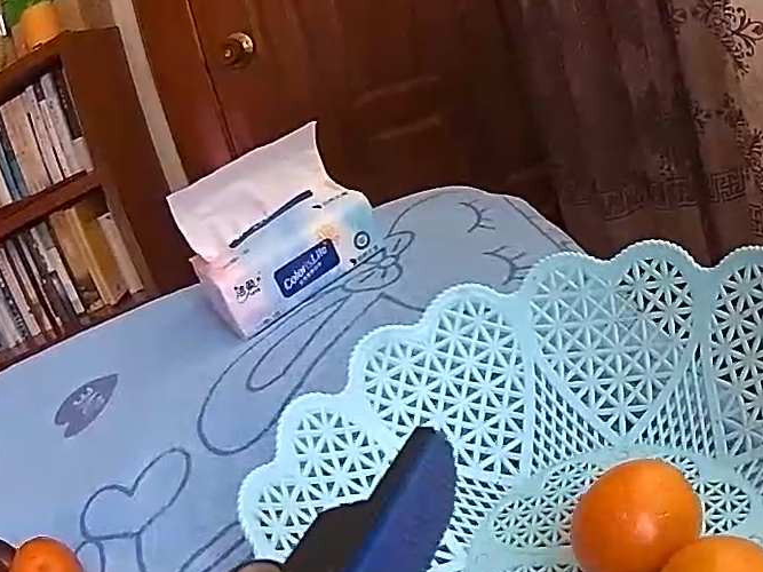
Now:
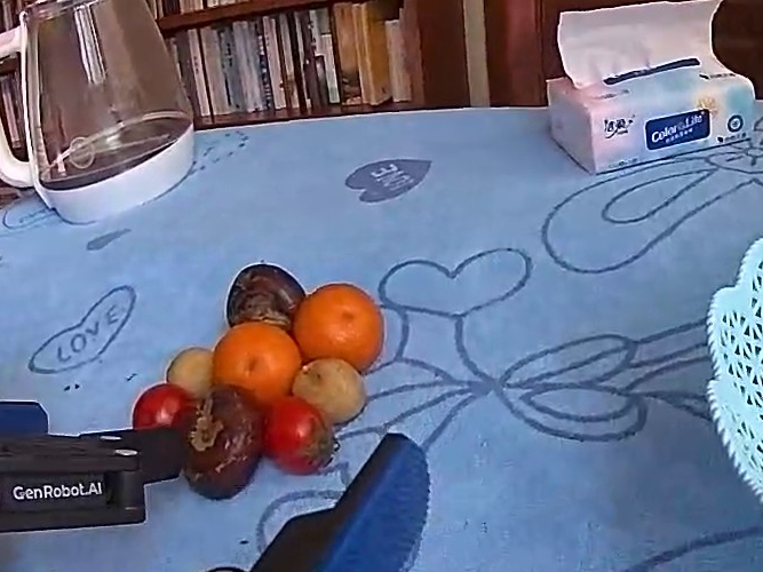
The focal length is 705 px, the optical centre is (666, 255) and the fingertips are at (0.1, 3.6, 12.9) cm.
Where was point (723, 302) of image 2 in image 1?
[257, 482]
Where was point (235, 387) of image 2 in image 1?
out of view
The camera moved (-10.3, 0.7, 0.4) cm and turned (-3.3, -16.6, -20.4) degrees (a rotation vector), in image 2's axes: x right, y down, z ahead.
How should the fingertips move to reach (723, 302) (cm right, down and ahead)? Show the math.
Same point in image 1: (257, 482)
Lens distortion: too large to triangulate
Depth ≈ 21.6 cm
Right of the camera = (x − centre x) × depth ÷ focal length = (723 − 666) × 21.6 ÷ 705 = 1.7 cm
Down from the camera = (y − centre y) × depth ÷ focal length = (302 − 255) × 21.6 ÷ 705 = 1.4 cm
From the fingertips = (right, down, depth) − fingertips = (1.7, 1.4, 21.6) − (0.1, 3.6, 12.9) = (1.6, -2.2, 8.7) cm
Between the fingers? no
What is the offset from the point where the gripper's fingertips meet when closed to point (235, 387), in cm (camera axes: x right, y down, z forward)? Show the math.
Same point in image 1: out of view, so can't triangulate
Depth ≈ 22.5 cm
Right of the camera ≈ -16.2 cm
Down from the camera ≈ 4.9 cm
From the fingertips = (right, down, depth) − fingertips = (-16.2, 4.9, 22.5) − (0.1, 3.6, 12.9) = (-16.3, 1.3, 9.6) cm
Between the fingers? no
